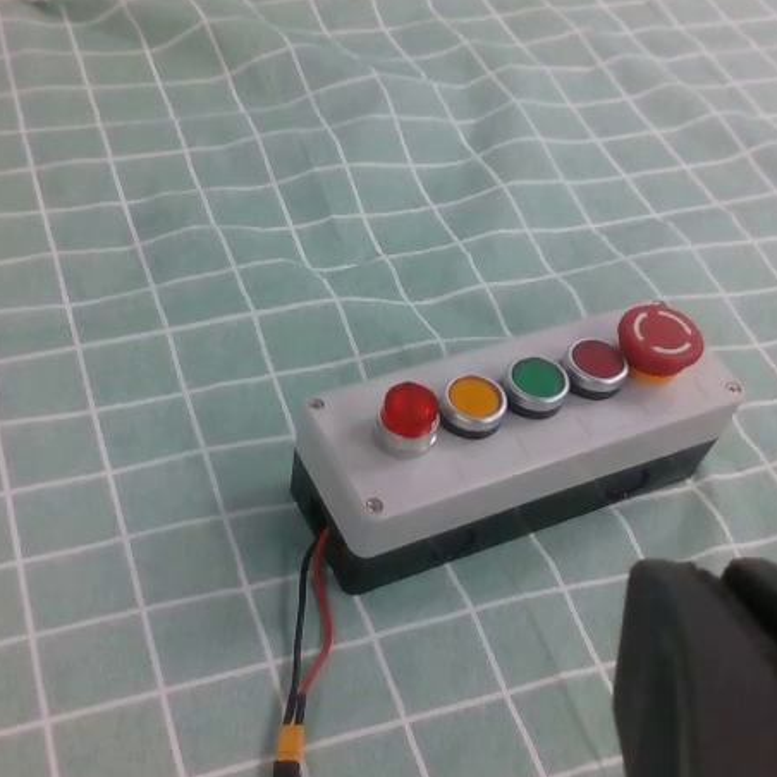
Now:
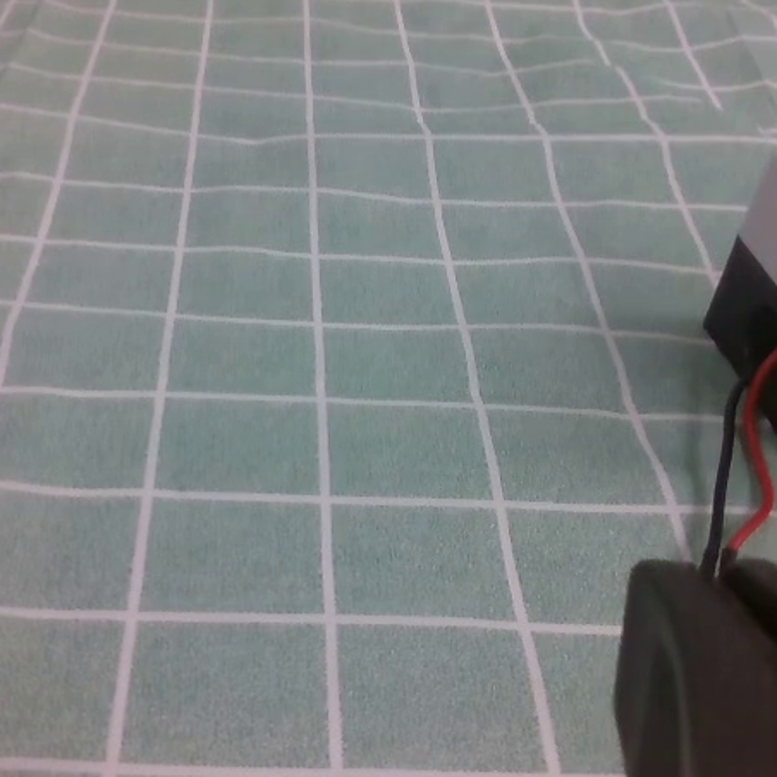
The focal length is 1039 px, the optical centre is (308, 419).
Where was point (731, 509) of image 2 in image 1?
[306, 653]
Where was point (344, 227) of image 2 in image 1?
[26, 456]
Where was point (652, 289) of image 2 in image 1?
[253, 465]
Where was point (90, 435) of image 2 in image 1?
out of view
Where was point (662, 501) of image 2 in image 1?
[264, 658]
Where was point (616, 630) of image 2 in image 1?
[242, 766]
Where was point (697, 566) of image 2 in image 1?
[284, 711]
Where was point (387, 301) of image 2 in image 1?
[68, 526]
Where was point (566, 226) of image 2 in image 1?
[191, 415]
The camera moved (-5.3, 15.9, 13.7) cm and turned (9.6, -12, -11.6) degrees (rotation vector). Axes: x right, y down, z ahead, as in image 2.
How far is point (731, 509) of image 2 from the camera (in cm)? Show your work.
In image 1: (306, 653)
Lens distortion: small
Without the rotation = (306, 653) rotated by (-9.6, 12, 11.6) degrees = (462, 868)
Shift in y = 868 - 509 = 359 px
Pixels from centre = 868 - 419 = 449 px
Depth = (focal length * move down - pixels from centre * move ahead) / shift = (1039 * 15.9 - 449 * 13.7) / 359 = (16520.1 - 6151.3) / 359 = 10368.8 / 359 = 28.9 cm
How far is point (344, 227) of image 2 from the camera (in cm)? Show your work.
In image 1: (26, 456)
Lens distortion: small
Without the rotation = (26, 456) rotated by (-9.6, 12, 11.6) degrees = (228, 593)
Shift in y = 593 - 227 = 366 px
Pixels from centre = 593 - 419 = 174 px
Depth = (focal length * move down - pixels from centre * move ahead) / shift = (1039 * 15.9 - 174 * 13.7) / 366 = (16520.1 - 2383.8) / 366 = 14136.3 / 366 = 38.6 cm
